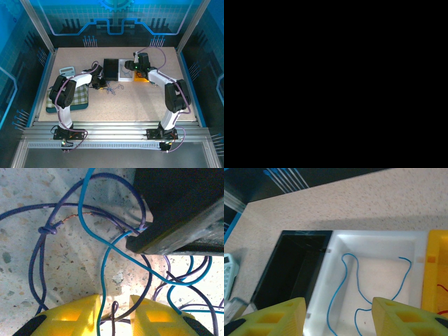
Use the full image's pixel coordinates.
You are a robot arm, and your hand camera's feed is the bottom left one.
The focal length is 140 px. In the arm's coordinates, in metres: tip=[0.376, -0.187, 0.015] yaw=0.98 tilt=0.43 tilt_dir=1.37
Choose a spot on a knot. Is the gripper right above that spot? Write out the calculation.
Knot: pixel (47, 230)
Spot straight below the gripper: (111, 298)
Offset right in the picture ≈ -0.035 m
Offset up in the picture ≈ 0.051 m
Picture right, in the arm's axes = (cos(yaw), sin(yaw)) = (cos(0.98), sin(0.98)) = (0.557, 0.830)
Picture up, in the arm's axes = (-sin(yaw), cos(yaw)) = (-0.830, 0.557)
Move = offset right * picture right + offset up * picture up = -0.035 * (0.557, 0.830) + 0.051 * (-0.830, 0.557) = (-0.062, -0.001) m
Goal = tip + move = (0.376, -0.187) + (-0.062, -0.001) = (0.314, -0.188) m
Distance to move = sqrt((-0.062)^2 + (-0.001)^2) = 0.062 m
Lined up (within 0.02 m)? 0.062 >= 0.02, so no
